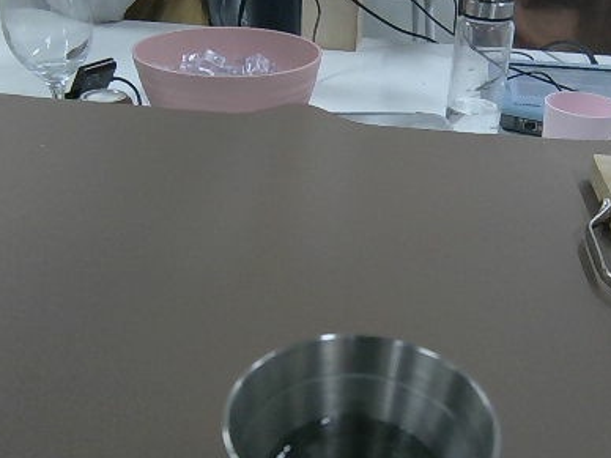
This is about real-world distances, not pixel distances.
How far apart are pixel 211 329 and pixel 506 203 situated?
8.56 inches

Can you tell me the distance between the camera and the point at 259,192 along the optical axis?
1.528 feet

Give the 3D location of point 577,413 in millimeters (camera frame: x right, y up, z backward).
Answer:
(111, -75, -292)

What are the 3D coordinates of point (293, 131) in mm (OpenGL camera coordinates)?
(-9, 74, -557)

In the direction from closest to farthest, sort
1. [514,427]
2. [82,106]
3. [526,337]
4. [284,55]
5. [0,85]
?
[514,427] → [526,337] → [82,106] → [284,55] → [0,85]

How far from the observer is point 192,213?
1.445 ft

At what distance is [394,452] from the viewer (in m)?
0.145

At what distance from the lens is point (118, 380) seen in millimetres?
308

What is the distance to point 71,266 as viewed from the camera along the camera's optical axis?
0.385 m

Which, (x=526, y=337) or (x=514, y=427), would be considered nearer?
(x=514, y=427)

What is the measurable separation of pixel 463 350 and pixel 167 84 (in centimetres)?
47.3

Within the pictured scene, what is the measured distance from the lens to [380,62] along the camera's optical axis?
1.104 meters

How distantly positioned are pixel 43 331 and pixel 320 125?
293 millimetres

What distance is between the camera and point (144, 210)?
0.441 meters

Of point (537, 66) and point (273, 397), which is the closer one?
point (273, 397)

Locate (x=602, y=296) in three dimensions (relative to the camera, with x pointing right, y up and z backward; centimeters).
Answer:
(15.2, -3.5, -36.6)

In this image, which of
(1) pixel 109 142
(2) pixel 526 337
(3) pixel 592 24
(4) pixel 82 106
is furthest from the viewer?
(3) pixel 592 24

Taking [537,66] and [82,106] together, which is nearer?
[82,106]

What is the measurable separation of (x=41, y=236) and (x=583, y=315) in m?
0.289

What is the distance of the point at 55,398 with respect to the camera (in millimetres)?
298

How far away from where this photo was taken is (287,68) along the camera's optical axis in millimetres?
833

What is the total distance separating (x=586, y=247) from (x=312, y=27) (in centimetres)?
81.6

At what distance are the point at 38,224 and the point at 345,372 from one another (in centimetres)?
32.0
